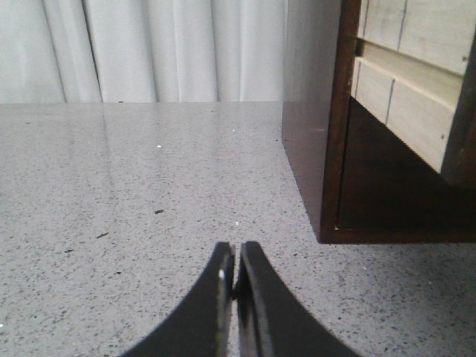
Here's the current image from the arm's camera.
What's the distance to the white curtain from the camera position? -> Approx. 67.6 cm
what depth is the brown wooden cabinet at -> Approx. 26.1 cm
